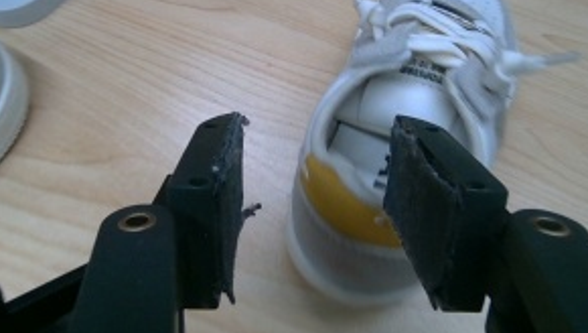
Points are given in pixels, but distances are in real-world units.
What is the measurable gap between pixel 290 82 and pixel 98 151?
94mm

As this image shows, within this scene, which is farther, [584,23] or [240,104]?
[584,23]

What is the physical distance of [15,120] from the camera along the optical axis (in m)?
0.184

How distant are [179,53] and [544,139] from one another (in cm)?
17.8

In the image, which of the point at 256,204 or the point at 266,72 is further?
the point at 266,72

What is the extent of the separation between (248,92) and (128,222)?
0.470 ft

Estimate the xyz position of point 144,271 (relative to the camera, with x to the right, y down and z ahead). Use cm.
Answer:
(-2.0, 1.4, 6.1)

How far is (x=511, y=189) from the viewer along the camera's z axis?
19.3 cm

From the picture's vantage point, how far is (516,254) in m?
0.067

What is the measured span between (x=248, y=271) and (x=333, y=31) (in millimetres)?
128

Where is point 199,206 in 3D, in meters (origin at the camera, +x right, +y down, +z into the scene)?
(-0.016, 0.007, 0.075)

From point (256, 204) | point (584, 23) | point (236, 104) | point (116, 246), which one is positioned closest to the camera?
point (116, 246)

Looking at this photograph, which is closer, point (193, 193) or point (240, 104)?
point (193, 193)

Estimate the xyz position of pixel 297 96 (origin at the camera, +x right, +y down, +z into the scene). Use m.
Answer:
(0.001, -0.033, 0.209)

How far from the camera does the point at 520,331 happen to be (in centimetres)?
6.7

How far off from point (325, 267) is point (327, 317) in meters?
0.040

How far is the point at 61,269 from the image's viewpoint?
0.563 ft

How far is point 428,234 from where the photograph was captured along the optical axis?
0.273 ft

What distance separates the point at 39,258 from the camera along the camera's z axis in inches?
6.80

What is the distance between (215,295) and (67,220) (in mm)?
126

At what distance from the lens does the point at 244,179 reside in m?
0.190

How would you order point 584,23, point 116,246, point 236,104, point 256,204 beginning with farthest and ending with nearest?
point 584,23 > point 236,104 > point 256,204 > point 116,246

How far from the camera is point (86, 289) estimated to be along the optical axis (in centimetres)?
5.7
